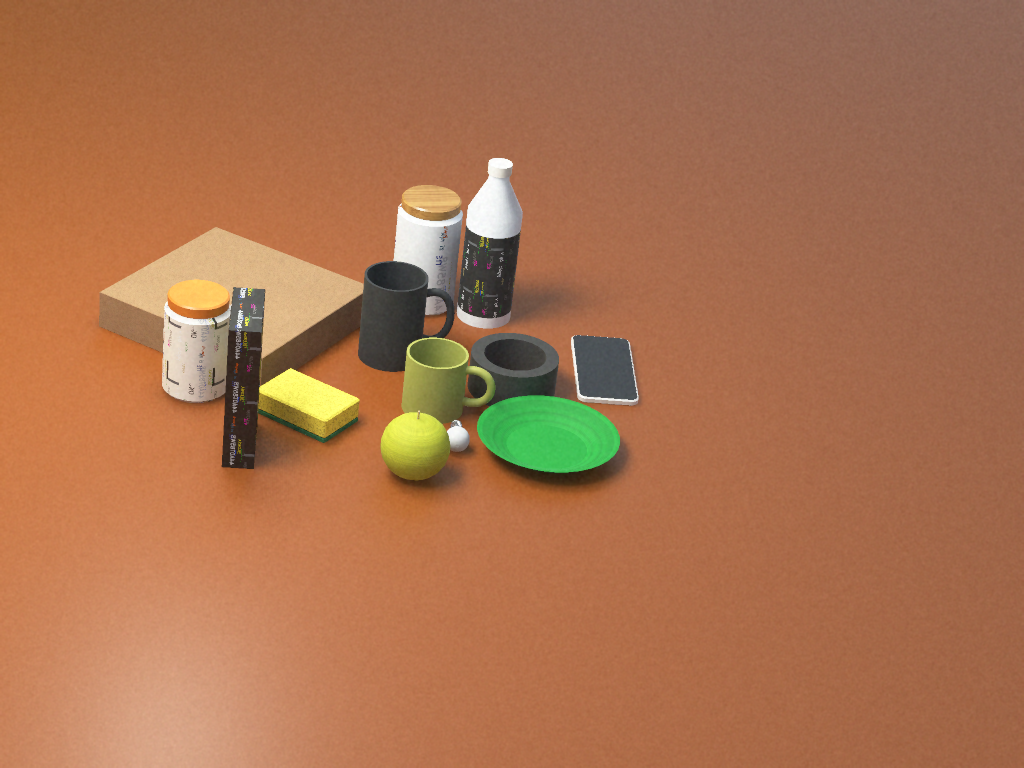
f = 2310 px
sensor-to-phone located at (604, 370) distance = 2.87 meters
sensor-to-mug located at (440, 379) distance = 2.70 meters
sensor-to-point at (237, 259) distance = 2.93 meters
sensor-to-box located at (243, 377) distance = 2.54 meters
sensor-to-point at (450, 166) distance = 3.35 meters
